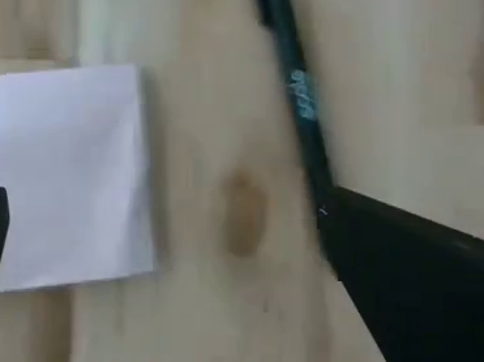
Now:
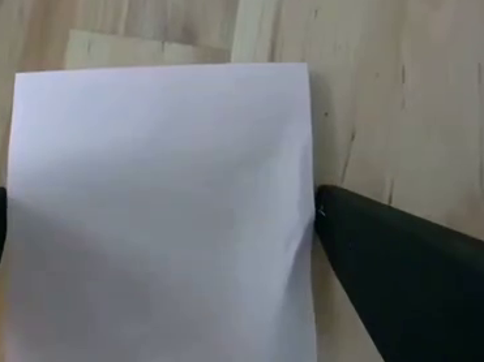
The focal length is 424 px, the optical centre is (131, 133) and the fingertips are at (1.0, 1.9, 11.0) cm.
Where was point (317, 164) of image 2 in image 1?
[150, 130]
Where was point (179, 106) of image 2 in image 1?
[46, 100]
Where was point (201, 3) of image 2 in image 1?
[55, 28]
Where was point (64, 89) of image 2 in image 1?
out of view
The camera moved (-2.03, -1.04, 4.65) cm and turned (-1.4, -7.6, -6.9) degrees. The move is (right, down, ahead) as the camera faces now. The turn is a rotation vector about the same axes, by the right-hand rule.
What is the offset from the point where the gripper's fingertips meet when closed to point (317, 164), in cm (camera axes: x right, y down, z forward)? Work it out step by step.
Same point in image 1: (150, 130)
Lens distortion: small
Corrected for the turn = (150, 130) rotated by (1.4, 7.6, 6.9) degrees = (208, 125)
Shift in x = 208 - 317 = -109 px
Pixels from centre = 208 - 131 = 77 px
Depth = (focal length × move right - pixels from centre × move ahead) / shift = (424 × (-2.03) - 77 × 4.65) / (-109) = (-860.72 - 358.05) / (-109) = -1218.77 / (-109) = 11.2 cm
Right of the camera = (x - centre x) × depth / focal length = (317 - 131) × 11.2 / 424 = 4.9 cm
Down from the camera = (y - centre y) × depth / focal length = (164 - 133) × 11.2 / 424 = 0.8 cm
From the fingertips = (right, down, depth) - fingertips = (4.9, 0.8, 11.2) - (1.0, 1.9, 11.0) = (3.9, -1.1, 0.2) cm
Would the fingertips close on that exact spot? maybe
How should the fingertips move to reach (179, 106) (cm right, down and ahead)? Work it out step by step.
Same point in image 1: (46, 100)
Lens distortion: small
Corrected for the turn = (46, 100) rotated by (1.4, 7.6, 6.9) degrees = (108, 84)
Shift in x = 108 - 179 = -71 px
Pixels from centre = 108 - 131 = -23 px
Depth = (focal length × move right - pixels from centre × move ahead) / shift = (424 × (-2.03) - (-23) × 4.65) / (-71) = (-860.72 - (-106.95)) / (-71) = -753.77 / (-71) = 10.6 cm
Right of the camera = (x - centre x) × depth / focal length = (179 - 131) × 10.6 / 424 = 1.2 cm
Down from the camera = (y - centre y) × depth / focal length = (106 - 133) × 10.6 / 424 = -0.7 cm
From the fingertips = (right, down, depth) - fingertips = (1.2, -0.7, 10.6) - (1.0, 1.9, 11.0) = (0.2, -2.6, -0.4) cm
Would the fingertips close on that exact spot? no
